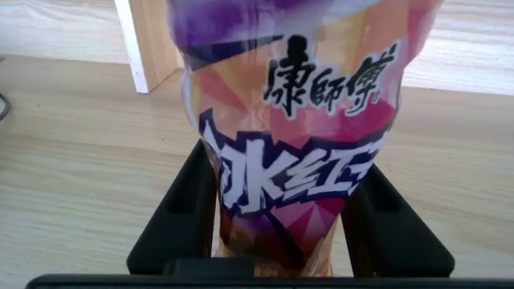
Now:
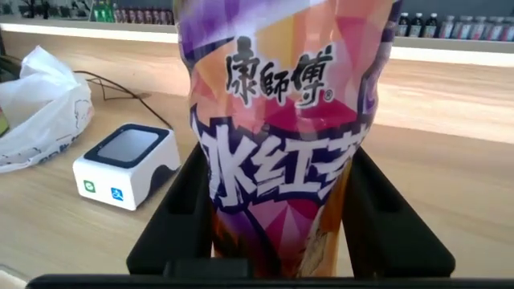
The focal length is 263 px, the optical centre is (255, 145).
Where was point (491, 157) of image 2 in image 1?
[487, 113]
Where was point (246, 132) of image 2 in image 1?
moved
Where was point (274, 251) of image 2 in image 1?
on the gripper
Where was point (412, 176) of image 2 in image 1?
[391, 151]
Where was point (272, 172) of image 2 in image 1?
moved
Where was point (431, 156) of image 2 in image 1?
[411, 118]
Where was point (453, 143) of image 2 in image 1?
[433, 97]
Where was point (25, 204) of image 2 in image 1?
out of view
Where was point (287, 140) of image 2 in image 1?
moved
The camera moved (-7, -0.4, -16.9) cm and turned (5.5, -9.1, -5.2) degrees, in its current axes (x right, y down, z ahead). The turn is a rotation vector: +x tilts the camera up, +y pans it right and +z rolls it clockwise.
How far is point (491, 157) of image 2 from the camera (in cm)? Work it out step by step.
Match in image 1: (487, 113)
Lens distortion: small
With the camera's turn undone = (487, 113) rotated by (-5.5, 9.1, 5.2) degrees = (574, 162)
Parallax in x = 574 - 491 = 83 px
Pixels from centre = 574 - 255 = 319 px
Depth = (focal length * move right - pixels from centre * move ahead) / parallax = (263 * (-7) - 319 * (-16.9)) / 83 = (-1841 - (-5391.1)) / 83 = 3550.1 / 83 = 42.8 cm
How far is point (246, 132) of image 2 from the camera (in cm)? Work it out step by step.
Match in image 1: it moved, so can't triangulate
Estimated depth: about 6.8 cm
